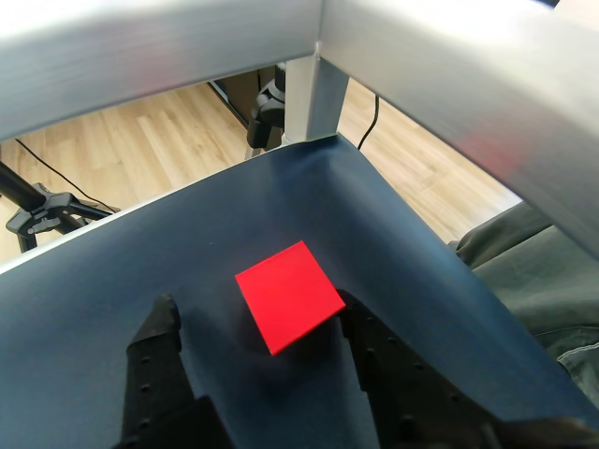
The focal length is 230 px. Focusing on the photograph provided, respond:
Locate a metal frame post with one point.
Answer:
[314,98]

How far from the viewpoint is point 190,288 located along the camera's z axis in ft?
0.41

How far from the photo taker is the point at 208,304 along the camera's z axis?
12.2 centimetres

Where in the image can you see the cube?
(288, 294)

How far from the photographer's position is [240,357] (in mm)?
111
